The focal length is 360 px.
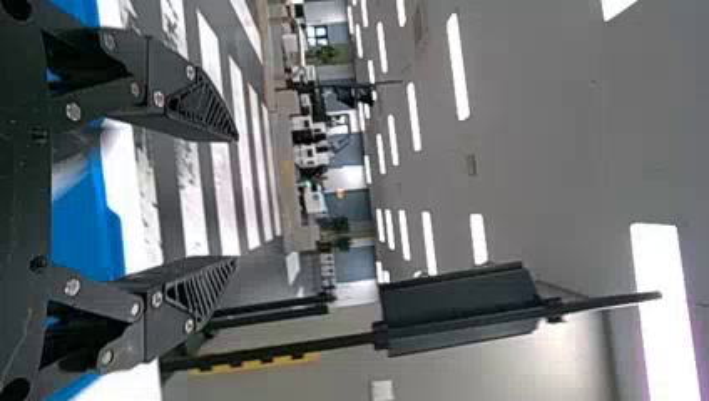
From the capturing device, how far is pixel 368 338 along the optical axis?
150.7cm

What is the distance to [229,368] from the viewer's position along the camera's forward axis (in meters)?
2.181

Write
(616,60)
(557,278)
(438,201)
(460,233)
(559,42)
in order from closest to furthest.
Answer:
(616,60), (559,42), (557,278), (460,233), (438,201)

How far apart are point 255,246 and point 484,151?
9.141 feet

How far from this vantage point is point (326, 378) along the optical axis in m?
2.208

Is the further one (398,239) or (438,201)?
(398,239)

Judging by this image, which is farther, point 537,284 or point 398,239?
point 398,239

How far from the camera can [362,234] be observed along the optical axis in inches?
431.18

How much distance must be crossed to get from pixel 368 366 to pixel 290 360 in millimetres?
483

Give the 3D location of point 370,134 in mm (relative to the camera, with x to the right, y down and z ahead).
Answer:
(453, -1926, 10886)

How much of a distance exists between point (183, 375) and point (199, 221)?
1026 millimetres

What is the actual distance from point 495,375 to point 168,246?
215.3 cm

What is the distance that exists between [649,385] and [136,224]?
2761 millimetres

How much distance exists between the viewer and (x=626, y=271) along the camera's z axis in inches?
84.63

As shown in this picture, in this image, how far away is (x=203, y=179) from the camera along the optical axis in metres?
2.808

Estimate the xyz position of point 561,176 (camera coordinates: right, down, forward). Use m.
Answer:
(1.514, -0.164, 2.649)

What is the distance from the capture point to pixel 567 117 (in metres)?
2.504

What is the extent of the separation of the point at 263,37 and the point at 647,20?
5776 millimetres

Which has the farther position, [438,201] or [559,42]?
[438,201]

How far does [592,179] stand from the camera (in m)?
2.338

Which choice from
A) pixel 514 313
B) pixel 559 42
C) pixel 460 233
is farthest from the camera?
pixel 460 233

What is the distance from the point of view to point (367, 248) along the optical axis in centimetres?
1095.6

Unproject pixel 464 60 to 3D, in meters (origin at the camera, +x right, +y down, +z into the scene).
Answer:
(1.229, -1.559, 4.075)
